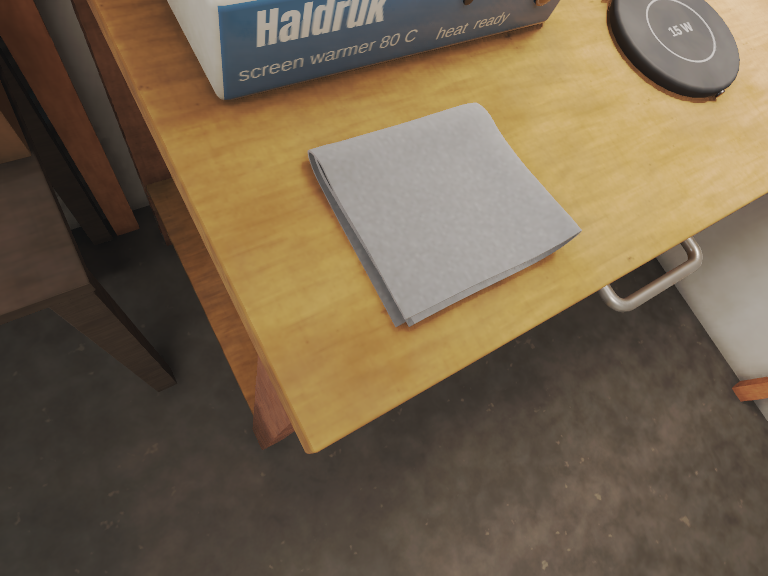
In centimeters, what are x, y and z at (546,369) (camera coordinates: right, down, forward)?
(38.2, 19.2, 112.8)

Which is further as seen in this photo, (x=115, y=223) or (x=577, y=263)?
(x=115, y=223)

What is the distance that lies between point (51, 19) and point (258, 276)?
1.980ft

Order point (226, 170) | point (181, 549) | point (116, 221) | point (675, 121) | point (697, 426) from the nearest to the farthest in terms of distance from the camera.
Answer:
point (226, 170) → point (675, 121) → point (181, 549) → point (116, 221) → point (697, 426)

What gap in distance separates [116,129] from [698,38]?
2.622ft

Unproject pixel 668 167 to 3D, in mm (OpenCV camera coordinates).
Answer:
(168, -71, 283)

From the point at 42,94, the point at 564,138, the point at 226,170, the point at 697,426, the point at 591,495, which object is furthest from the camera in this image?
the point at 697,426

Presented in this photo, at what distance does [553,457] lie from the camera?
1059 mm

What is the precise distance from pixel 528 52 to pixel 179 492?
2.904ft

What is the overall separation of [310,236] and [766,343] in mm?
1368

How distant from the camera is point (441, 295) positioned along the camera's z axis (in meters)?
0.21

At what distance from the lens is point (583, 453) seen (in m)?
1.08

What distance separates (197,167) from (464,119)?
5.18 inches

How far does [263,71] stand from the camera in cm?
21.2

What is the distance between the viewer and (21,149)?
40.6 cm

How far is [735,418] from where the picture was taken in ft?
4.00

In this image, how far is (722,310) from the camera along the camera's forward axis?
1.23 metres

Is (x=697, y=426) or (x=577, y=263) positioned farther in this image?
(x=697, y=426)

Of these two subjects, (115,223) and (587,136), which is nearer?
(587,136)

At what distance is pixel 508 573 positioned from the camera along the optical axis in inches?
37.51

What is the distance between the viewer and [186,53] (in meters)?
0.22

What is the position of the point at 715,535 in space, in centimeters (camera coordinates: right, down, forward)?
(75.8, 56.6, 109.6)

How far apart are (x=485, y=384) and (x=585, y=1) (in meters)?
0.87
